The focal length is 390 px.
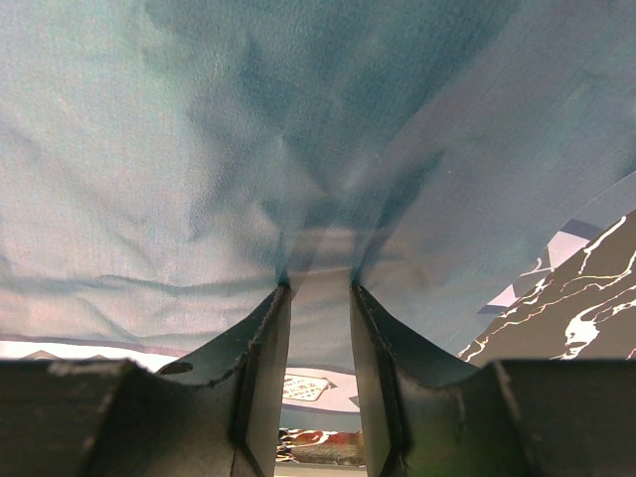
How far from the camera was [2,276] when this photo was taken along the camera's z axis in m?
0.14

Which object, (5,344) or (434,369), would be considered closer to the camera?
(434,369)

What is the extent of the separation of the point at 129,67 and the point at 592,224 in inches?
5.72

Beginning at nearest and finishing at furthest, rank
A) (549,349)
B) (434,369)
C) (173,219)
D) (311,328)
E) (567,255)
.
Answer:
(434,369), (173,219), (567,255), (311,328), (549,349)

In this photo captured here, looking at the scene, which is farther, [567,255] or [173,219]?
[567,255]

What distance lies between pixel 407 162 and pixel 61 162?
95 mm

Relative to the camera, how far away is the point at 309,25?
3.23 inches

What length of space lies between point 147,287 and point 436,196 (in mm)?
107

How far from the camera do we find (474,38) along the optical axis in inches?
3.32

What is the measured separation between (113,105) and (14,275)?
84mm

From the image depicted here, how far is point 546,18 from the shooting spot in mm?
82

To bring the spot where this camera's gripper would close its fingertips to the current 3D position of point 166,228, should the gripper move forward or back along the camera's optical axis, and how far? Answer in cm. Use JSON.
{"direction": "back", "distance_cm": 2.6}

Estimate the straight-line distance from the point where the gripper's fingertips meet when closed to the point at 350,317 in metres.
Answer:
0.02

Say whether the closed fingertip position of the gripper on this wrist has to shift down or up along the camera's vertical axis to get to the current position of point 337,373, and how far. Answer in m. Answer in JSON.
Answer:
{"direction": "down", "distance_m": 0.048}

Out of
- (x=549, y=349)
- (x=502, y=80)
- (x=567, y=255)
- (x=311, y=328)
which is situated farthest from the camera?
(x=549, y=349)

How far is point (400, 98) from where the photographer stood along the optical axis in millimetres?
94

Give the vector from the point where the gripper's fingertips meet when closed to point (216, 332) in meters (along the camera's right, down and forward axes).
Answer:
(-0.044, 0.020, 0.021)

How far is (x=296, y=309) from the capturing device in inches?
6.24

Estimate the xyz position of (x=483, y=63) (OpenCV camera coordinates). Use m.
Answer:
(0.037, -0.041, 0.088)

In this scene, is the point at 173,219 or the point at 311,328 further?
the point at 311,328

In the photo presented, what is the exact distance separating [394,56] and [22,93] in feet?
0.28

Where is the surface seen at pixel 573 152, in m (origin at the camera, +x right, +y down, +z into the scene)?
(0.070, -0.025, 0.107)

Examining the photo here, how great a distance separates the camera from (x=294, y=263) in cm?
13.8

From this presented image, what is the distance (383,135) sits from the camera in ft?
0.34

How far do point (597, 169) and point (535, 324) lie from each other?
0.292 feet

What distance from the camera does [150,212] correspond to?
0.12m

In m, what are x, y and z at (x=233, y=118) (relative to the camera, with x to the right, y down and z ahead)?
(-0.022, -0.031, 0.097)
